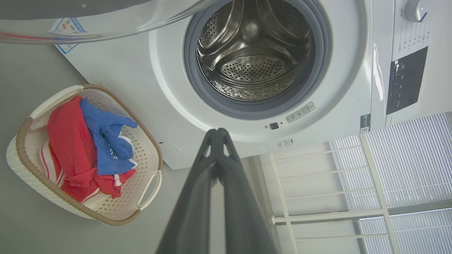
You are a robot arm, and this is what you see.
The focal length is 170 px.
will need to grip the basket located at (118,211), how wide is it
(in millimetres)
301 millimetres

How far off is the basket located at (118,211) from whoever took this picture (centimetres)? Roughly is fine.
41 centimetres

